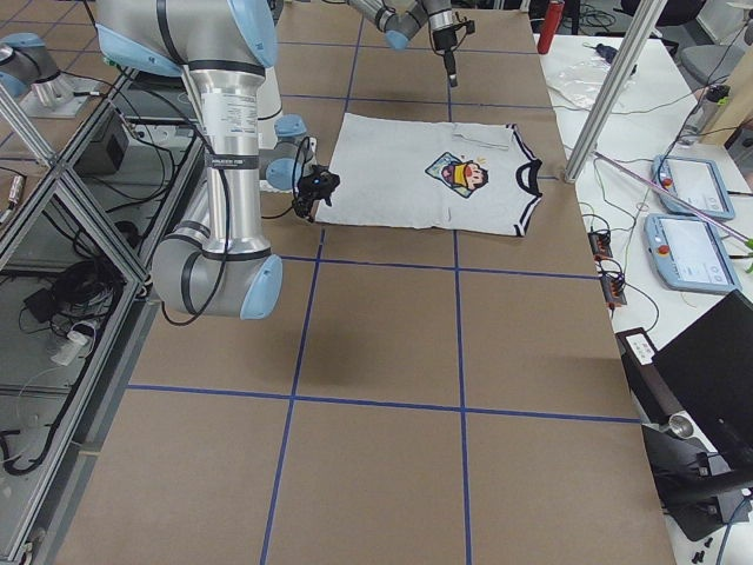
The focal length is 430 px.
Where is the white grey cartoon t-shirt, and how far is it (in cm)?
(384, 171), 146.6 cm
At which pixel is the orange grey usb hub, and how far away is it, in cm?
(600, 244), 138.0 cm
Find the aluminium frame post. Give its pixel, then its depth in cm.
(617, 84), 114.1 cm
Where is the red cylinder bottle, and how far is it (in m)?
(552, 19), 1.980 m
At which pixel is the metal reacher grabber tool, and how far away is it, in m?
(647, 181), 1.550 m
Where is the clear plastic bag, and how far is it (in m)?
(581, 81), 1.969 m
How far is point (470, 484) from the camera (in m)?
0.914
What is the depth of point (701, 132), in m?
1.701
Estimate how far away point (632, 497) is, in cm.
90.3
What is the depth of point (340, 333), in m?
1.117
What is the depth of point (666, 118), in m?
1.818
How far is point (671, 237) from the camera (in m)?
1.411
